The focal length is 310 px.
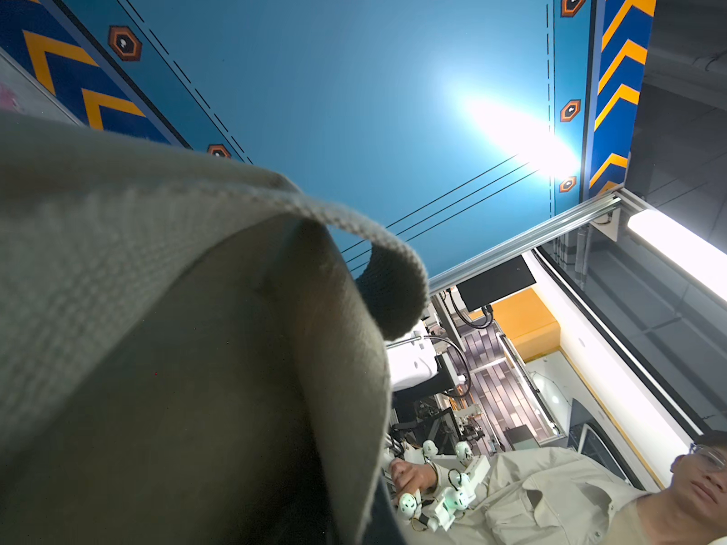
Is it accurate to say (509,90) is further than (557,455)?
No

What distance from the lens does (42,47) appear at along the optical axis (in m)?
0.430

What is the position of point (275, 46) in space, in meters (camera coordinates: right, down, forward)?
(-0.147, -0.349, 0.487)

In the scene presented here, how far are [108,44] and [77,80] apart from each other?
0.083 m

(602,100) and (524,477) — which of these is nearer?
(602,100)

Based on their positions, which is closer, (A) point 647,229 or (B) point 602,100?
(B) point 602,100

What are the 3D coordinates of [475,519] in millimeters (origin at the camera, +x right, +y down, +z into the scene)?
(320, 673, 914)

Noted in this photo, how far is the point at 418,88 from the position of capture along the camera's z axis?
0.575 meters

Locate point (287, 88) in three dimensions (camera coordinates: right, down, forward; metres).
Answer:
(-0.137, -0.309, 0.532)

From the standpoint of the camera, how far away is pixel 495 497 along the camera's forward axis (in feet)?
3.013

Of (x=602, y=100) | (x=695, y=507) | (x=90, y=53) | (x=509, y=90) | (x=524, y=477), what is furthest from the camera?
(x=524, y=477)

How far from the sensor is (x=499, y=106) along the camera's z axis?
2.053 feet

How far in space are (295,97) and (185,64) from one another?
7.21 inches

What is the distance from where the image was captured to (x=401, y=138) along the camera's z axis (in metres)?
0.633

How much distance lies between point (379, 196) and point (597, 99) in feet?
1.582

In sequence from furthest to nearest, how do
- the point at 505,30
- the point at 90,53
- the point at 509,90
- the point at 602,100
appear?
1. the point at 602,100
2. the point at 509,90
3. the point at 505,30
4. the point at 90,53

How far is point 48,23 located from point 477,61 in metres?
0.690

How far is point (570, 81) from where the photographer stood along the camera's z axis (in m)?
0.621

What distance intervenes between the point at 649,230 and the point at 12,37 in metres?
1.254

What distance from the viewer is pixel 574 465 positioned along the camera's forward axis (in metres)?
0.907

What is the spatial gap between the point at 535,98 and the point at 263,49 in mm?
532

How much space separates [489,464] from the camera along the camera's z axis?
97.1 centimetres

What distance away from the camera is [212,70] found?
0.492 m
